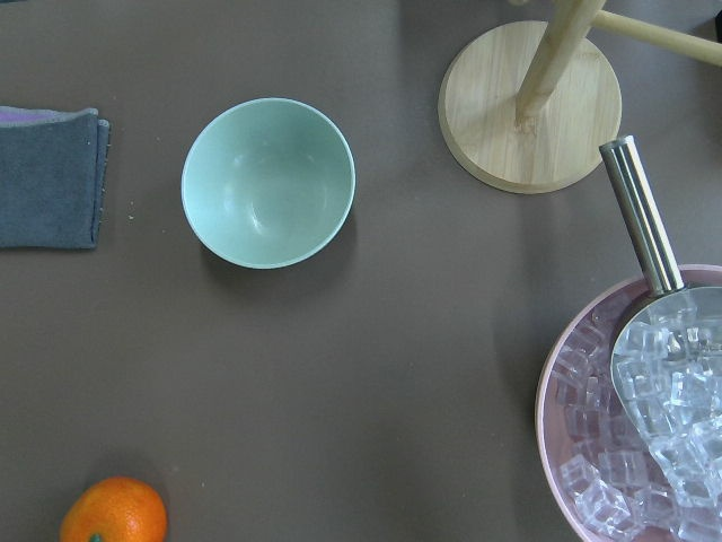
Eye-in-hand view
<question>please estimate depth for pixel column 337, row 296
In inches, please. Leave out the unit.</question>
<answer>17.2</answer>
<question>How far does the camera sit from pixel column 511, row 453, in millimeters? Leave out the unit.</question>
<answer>408</answer>
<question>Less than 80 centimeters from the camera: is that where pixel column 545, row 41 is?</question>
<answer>yes</answer>
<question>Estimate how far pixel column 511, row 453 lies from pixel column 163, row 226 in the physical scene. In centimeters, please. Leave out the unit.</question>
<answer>34.8</answer>
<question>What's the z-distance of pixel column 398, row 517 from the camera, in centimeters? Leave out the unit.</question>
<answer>40.9</answer>
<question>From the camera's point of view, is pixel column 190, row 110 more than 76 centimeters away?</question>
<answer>no</answer>
